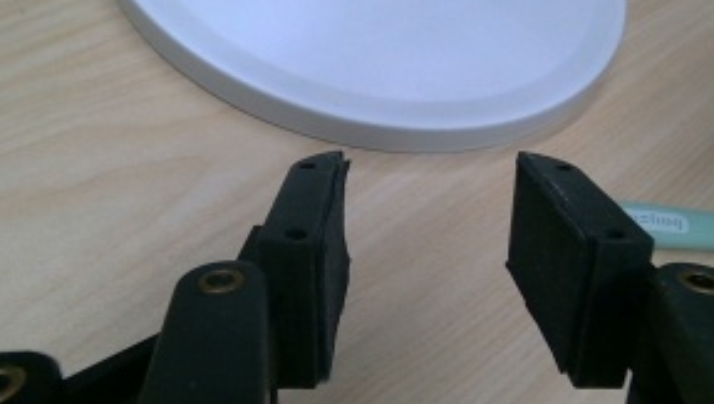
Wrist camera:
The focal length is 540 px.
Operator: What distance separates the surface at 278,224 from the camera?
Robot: Approx. 8.2 centimeters
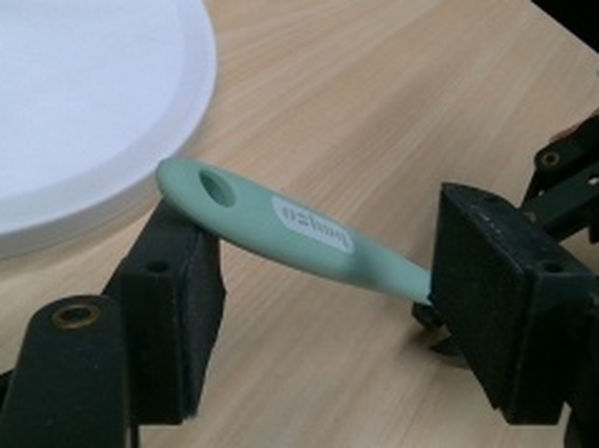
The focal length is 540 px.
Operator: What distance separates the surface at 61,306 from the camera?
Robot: Approx. 7.4 centimeters
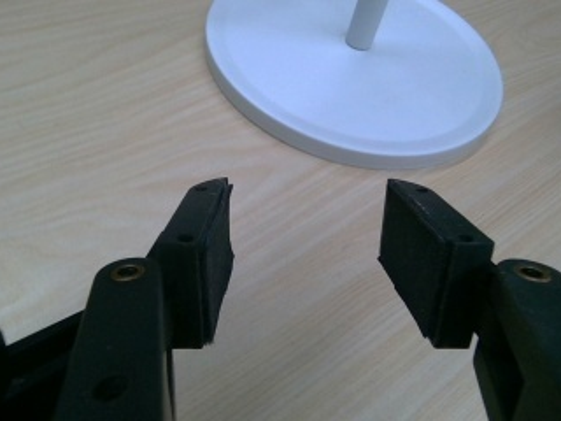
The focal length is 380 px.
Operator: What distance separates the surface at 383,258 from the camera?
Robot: Approx. 11.8 centimeters
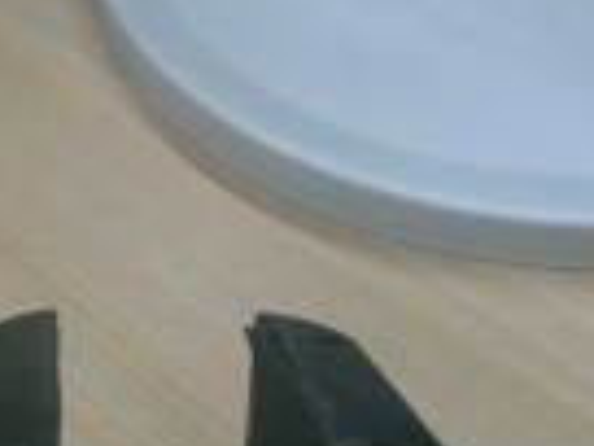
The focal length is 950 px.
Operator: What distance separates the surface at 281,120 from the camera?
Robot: Approx. 19.0 centimeters
